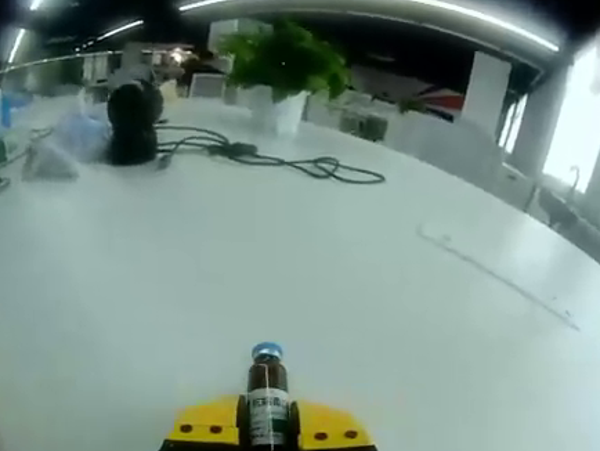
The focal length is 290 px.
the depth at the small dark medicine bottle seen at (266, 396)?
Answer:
9.1 centimeters
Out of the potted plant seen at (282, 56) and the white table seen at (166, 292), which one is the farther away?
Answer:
the potted plant
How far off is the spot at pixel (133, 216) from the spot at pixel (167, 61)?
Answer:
530.5 centimeters
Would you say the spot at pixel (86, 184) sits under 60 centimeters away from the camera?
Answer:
yep
